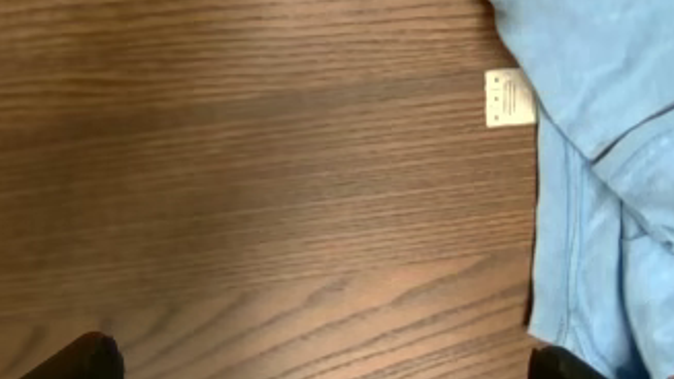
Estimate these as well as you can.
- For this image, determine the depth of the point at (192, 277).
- 12.3 inches from the camera.
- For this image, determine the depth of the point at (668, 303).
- 13.8 inches from the camera.
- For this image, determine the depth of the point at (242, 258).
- 12.3 inches from the camera.
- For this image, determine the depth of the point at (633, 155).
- 12.6 inches from the camera.
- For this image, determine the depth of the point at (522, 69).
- 11.6 inches from the camera.
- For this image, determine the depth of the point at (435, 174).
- 12.3 inches from the camera.
